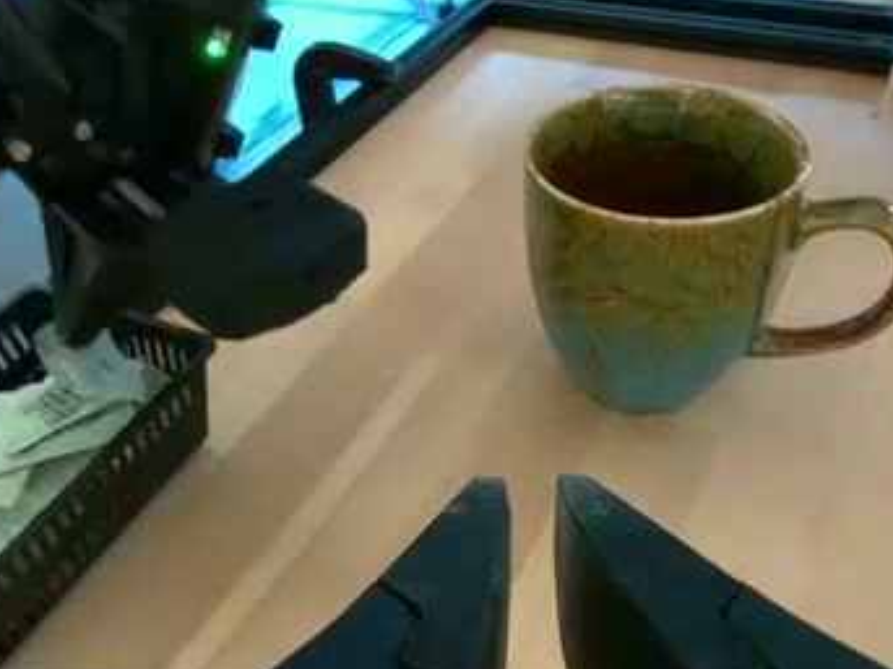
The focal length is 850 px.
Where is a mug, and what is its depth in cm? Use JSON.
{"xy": [659, 282], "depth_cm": 29.2}
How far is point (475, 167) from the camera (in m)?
0.529
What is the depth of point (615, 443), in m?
0.354
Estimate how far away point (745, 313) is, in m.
0.311
